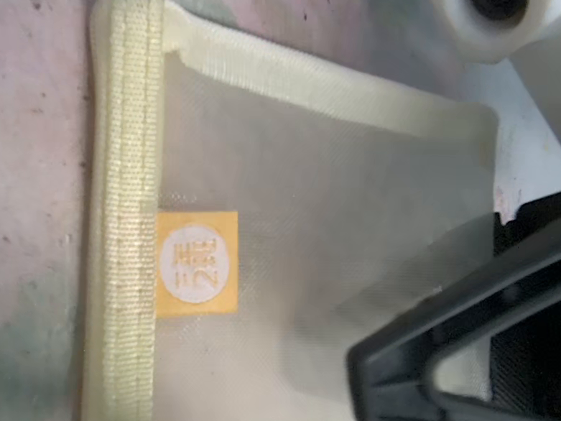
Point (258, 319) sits 12.8 centimetres from the camera.
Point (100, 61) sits 9.8 centimetres from the camera.
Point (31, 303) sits 8.2 centimetres from the camera.
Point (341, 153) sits 16.1 centimetres from the camera.
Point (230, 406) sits 11.9 centimetres from the camera.
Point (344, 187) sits 16.0 centimetres from the camera.
